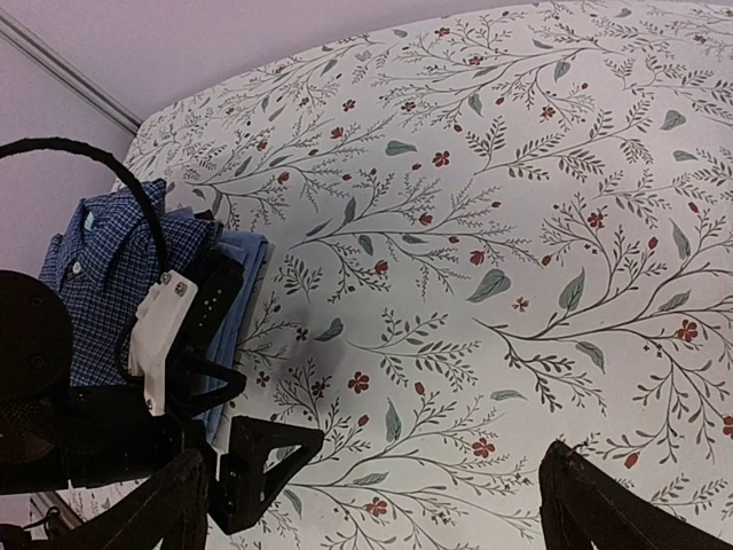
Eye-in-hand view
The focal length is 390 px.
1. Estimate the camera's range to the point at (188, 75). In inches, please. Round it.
22in
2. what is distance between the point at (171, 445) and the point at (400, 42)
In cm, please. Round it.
46cm
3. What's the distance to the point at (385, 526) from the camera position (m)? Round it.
0.24m
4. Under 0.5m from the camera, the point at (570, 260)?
Yep
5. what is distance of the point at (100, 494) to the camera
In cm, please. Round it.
37cm
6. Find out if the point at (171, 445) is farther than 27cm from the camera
Nope
